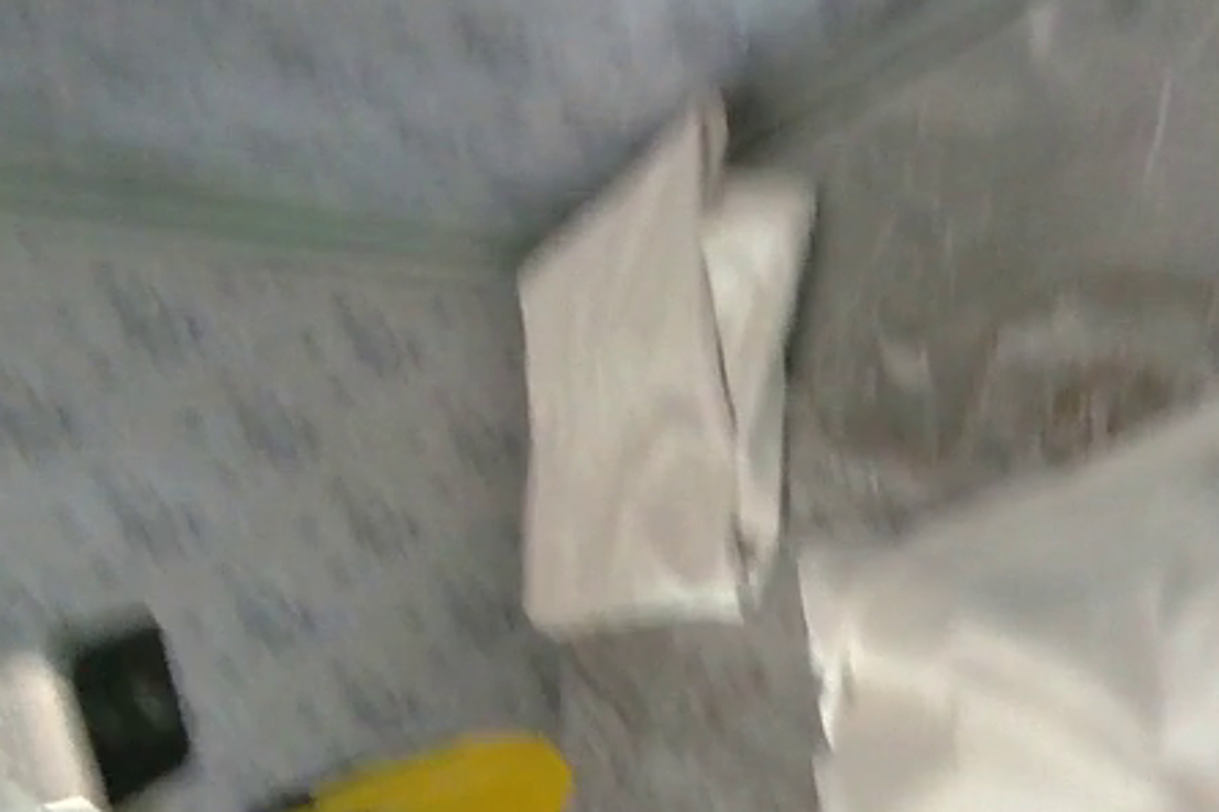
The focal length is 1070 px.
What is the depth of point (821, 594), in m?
0.310
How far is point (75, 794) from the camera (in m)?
0.231
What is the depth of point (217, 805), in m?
0.637
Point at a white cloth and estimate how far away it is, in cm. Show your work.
Position in the image: (660, 302)
Edge pixels: (627, 621), (679, 121)
Size in the image = √((679 − 627)² + (621 − 121)²) = 503 px
True size ≈ 24.1 cm
Distance from the camera = focal length × true size / size in the image = 1070 × 24.1 / 503 = 51.3 cm
